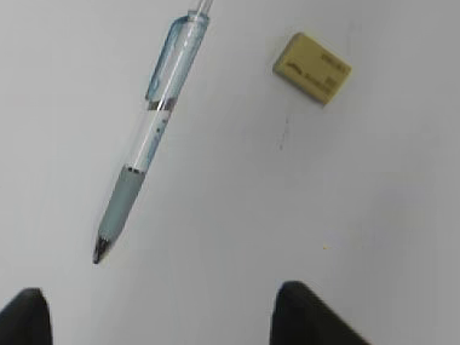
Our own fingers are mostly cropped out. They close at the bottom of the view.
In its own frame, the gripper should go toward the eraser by 7.8 centimeters right and 1.3 centimeters up.
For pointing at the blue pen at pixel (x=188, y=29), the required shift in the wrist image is up.
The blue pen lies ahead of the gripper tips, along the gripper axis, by 19.5 centimeters.
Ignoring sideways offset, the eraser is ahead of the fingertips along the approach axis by 19.3 centimeters.
